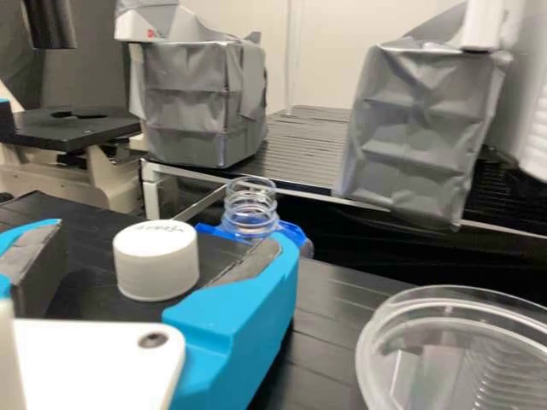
Identify whichever of pixel (393, 43) and pixel (481, 172) lies farther from the camera.
Pixel (481, 172)
Depth of pixel (338, 165) from the viewer?
393 mm
Of the two, pixel (326, 216) and pixel (509, 165), which one is farther back?
Pixel (326, 216)
Can you estimate how far pixel (423, 179) is from pixel (326, 216)?
322 mm
How far from pixel (511, 181) is pixel (393, 43)?
131 mm
